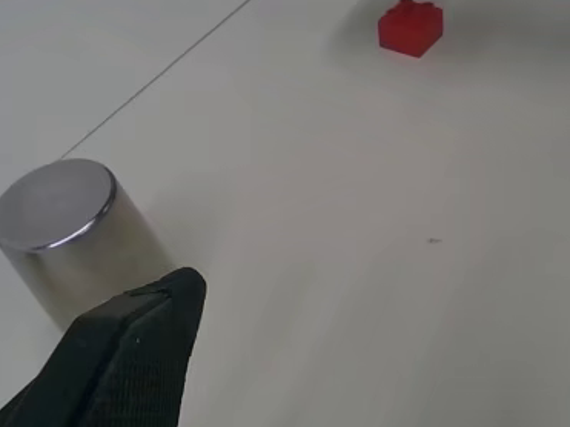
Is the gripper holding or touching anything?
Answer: The dark gripper finger appears to be against or right beside a silver-topped cylindrical object.
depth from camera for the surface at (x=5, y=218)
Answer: approximately 22.4 cm
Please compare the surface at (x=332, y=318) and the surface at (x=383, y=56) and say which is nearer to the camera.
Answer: the surface at (x=332, y=318)
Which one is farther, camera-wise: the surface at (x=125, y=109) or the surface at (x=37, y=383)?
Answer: the surface at (x=125, y=109)
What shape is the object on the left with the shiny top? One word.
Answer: Cylindrical
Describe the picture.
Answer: A dark gripper finger is next to a metallic-looking cylinder on a pale surface, with a small red block near the top right.
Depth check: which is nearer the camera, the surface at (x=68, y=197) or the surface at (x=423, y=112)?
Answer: the surface at (x=68, y=197)
